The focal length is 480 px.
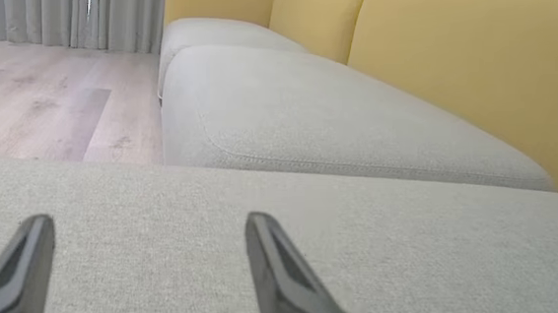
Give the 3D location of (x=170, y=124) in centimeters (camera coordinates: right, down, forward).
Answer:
(-24.9, -7.7, 110.5)

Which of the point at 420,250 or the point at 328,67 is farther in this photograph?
the point at 328,67

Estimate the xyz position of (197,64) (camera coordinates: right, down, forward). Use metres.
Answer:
(-0.214, -0.246, 1.287)

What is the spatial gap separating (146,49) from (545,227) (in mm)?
3483

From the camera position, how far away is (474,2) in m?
1.173

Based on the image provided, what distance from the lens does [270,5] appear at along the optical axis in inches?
111.64

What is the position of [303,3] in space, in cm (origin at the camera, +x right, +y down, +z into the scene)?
(9.5, -68.6, 230.7)

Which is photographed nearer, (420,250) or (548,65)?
(420,250)

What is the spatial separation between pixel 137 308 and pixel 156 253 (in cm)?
5.8

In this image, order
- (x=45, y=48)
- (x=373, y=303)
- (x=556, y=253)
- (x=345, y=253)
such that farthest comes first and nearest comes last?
(x=45, y=48) > (x=556, y=253) > (x=345, y=253) > (x=373, y=303)

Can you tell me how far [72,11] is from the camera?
11.156ft

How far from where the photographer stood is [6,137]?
147.1 cm

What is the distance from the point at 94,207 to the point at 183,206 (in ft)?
0.239

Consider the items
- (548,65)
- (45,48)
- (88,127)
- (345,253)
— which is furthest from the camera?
(45,48)

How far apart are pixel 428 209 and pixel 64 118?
1649mm

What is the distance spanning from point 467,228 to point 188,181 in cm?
23.4

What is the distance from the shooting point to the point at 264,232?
0.329 feet

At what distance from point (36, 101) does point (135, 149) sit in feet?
2.267

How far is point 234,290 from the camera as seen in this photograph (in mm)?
289

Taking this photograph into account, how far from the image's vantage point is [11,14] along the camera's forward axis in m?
3.286

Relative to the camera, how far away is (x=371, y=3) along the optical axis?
1677 millimetres

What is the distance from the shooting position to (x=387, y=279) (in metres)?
0.336

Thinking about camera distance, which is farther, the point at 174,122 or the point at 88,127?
the point at 88,127
